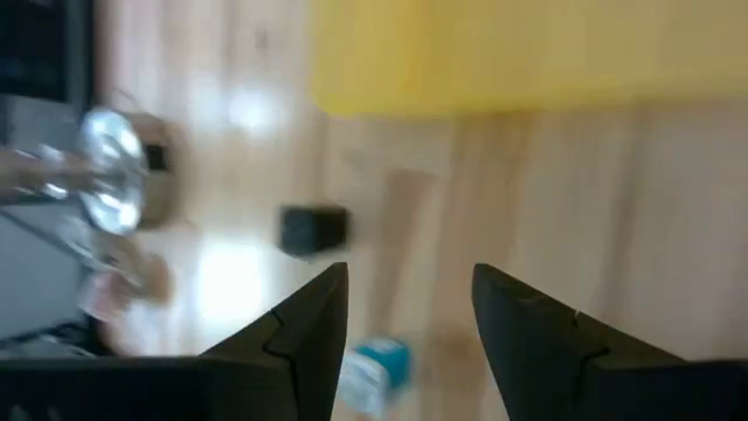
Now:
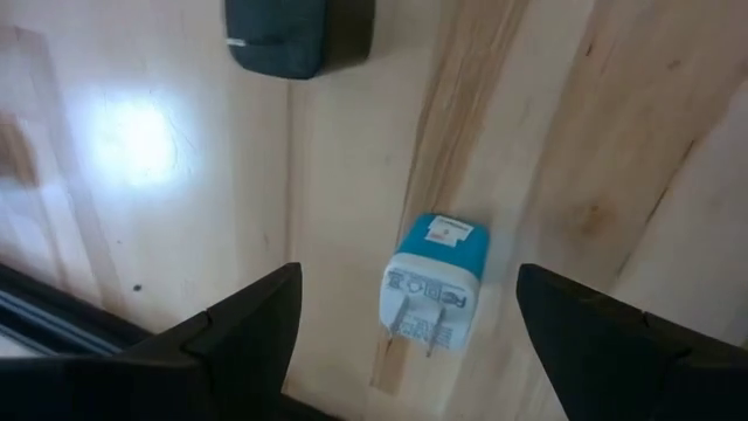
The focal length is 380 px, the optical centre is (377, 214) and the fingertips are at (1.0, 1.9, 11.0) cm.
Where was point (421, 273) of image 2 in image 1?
[361, 366]
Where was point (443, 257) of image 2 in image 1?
[378, 359]
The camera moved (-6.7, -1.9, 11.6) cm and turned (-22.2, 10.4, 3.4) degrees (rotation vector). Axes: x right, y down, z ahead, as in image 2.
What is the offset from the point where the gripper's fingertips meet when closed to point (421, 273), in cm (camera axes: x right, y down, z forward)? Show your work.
In image 1: (361, 366)
Lens distortion: small
Without the rotation = (361, 366) rotated by (22.2, -10.4, -3.4) degrees = (298, 215)
Disparity in x = 298 − 421 = -123 px
Pixels from centre = 298 − 377 = -79 px
Depth = (focal length × move right − pixels from centre × move ahead) / disparity = (380 × (-6.7) − (-79) × 11.6) / (-123) = (-2546 − (-916.4)) / (-123) = -1629.6 / (-123) = 13.2 cm
Right of the camera = (x − centre x) × depth / focal length = (421 − 377) × 13.2 / 380 = 1.5 cm
Down from the camera = (y − centre y) × depth / focal length = (273 − 214) × 13.2 / 380 = 2.0 cm
From the fingertips = (right, down, depth) − fingertips = (1.5, 2.0, 13.2) − (1.0, 1.9, 11.0) = (0.5, 0.1, 2.2) cm
Would closing now pinch that exact spot? no
